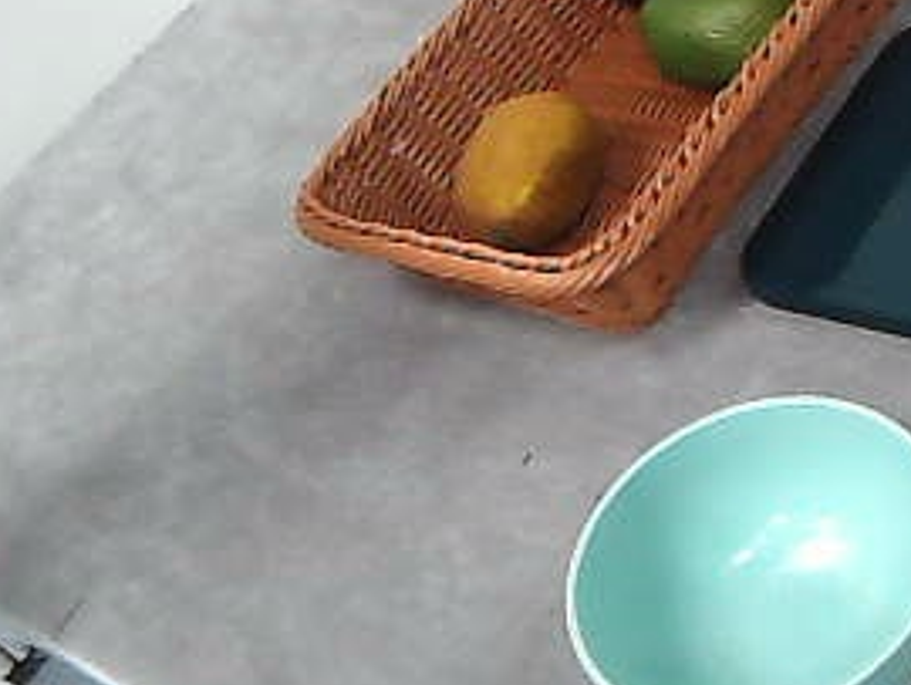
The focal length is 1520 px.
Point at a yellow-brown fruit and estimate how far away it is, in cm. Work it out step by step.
Location: (531, 170)
Edges: (465, 144), (593, 197)
Size in the image = √((593 - 465)² + (197 - 144)²) = 139 px
Actual size ≈ 5.9 cm
Depth = focal length · actual size / size in the image = 1520 · 5.9 / 139 = 64.5 cm
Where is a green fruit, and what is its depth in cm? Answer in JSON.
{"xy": [713, 11], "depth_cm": 63.9}
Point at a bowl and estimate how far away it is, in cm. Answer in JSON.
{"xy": [764, 575], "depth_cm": 50.6}
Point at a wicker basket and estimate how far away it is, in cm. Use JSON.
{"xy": [622, 52], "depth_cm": 73.1}
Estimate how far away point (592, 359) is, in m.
0.620
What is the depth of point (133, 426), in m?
0.710
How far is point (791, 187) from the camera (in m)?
0.633
